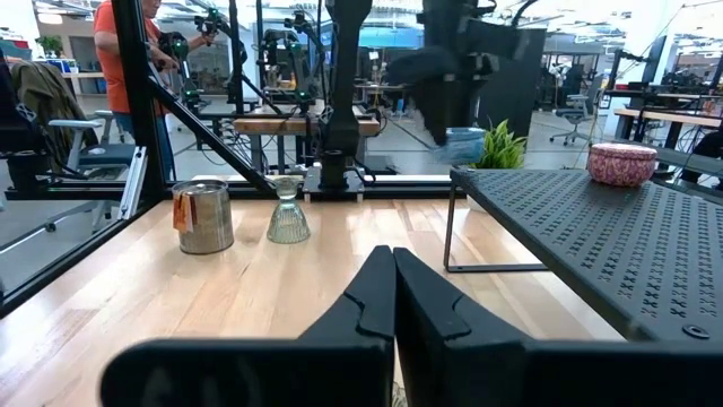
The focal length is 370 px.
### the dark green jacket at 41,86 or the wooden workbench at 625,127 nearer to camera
The dark green jacket

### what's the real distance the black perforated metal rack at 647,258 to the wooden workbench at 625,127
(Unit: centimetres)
About 411.5 centimetres

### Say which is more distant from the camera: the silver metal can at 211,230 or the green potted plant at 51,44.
The green potted plant

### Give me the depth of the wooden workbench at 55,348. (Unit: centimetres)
About 34.1 centimetres

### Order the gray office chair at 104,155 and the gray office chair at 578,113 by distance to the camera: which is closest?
The gray office chair at 104,155

